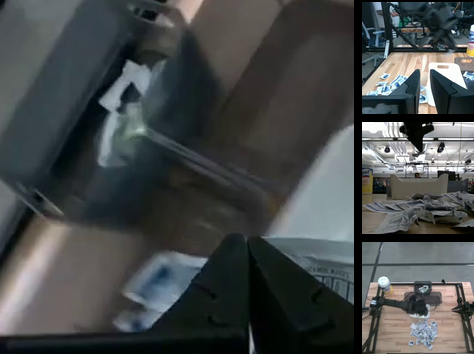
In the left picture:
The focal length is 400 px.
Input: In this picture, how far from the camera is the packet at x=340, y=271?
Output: 127 mm.
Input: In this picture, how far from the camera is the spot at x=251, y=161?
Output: 333 mm.
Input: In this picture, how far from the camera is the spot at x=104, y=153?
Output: 417 mm.
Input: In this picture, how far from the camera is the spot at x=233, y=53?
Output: 378 mm.
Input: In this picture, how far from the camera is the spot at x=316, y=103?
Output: 319 mm.
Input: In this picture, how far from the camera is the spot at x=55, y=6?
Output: 2187 mm.
